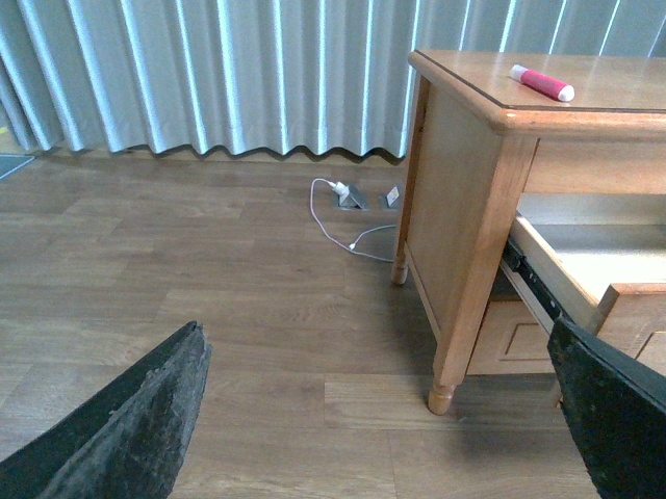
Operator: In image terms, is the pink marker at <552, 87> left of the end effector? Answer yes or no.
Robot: No
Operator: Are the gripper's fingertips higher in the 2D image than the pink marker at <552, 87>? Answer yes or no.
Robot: No
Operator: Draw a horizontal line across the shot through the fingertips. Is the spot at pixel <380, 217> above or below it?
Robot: Above
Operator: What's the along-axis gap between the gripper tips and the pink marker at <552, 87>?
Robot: 371 millimetres
